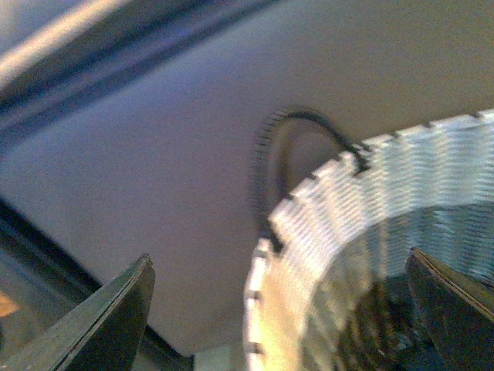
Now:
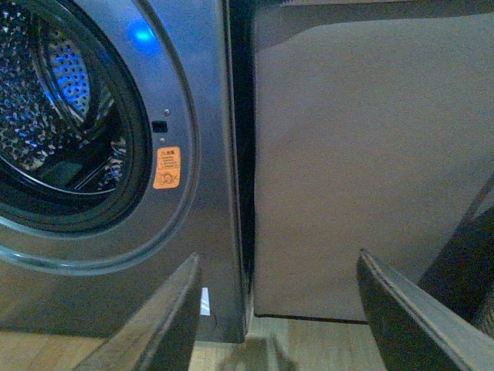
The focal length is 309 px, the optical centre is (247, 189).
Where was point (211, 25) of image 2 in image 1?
out of view
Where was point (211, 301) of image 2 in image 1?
out of view
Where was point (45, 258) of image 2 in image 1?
out of view
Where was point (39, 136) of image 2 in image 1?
out of view
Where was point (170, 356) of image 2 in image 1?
on the gripper
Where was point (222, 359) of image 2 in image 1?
out of view
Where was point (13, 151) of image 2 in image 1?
out of view
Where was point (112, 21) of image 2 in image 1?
out of view
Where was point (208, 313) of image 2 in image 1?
out of view
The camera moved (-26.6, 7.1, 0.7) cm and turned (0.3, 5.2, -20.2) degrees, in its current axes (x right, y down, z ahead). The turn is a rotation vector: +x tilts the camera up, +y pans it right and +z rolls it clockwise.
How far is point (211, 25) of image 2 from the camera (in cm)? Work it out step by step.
Same point in image 1: out of view, so can't triangulate
Estimated depth: about 29.3 cm
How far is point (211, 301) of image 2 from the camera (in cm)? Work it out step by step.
Same point in image 1: out of view, so can't triangulate
Estimated depth: about 51.2 cm
